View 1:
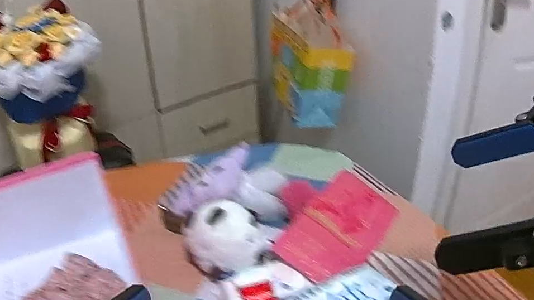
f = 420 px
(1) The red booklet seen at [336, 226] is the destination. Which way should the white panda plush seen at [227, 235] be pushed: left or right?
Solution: right
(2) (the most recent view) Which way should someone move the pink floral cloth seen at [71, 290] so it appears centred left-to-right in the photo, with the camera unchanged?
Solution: right
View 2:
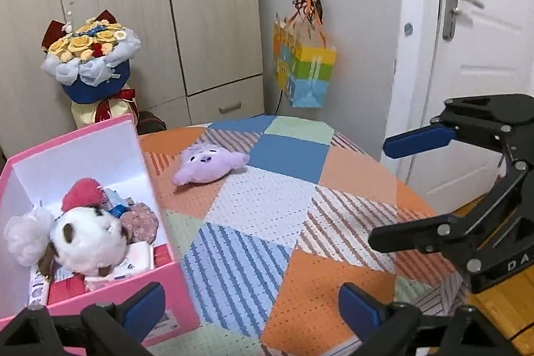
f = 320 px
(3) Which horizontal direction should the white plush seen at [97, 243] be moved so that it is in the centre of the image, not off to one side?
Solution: right
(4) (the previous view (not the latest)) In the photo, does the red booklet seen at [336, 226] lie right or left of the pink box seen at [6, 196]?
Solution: right
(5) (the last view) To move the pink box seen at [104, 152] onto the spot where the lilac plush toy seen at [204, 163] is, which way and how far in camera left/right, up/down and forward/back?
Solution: 0.154 metres right, 0.022 metres down, 0.005 metres forward
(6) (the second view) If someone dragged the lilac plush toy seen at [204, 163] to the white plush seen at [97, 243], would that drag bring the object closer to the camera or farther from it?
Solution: closer
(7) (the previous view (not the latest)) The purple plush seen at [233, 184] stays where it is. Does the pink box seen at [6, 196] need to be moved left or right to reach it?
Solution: right
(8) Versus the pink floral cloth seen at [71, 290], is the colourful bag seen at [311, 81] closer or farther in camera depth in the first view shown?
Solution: farther
